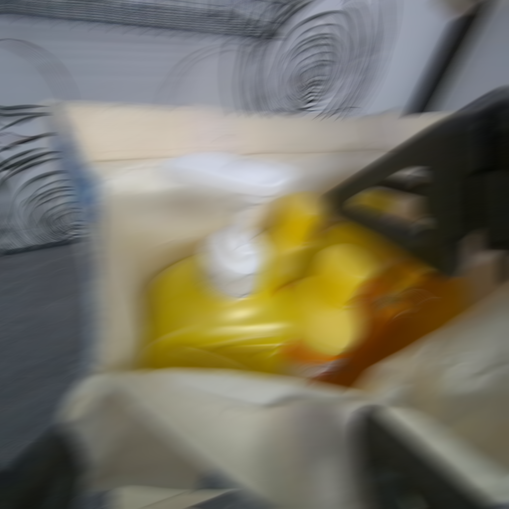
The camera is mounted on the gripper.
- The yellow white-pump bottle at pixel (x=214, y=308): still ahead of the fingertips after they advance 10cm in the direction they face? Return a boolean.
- False
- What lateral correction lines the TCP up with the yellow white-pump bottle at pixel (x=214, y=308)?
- Left by 0.4cm.
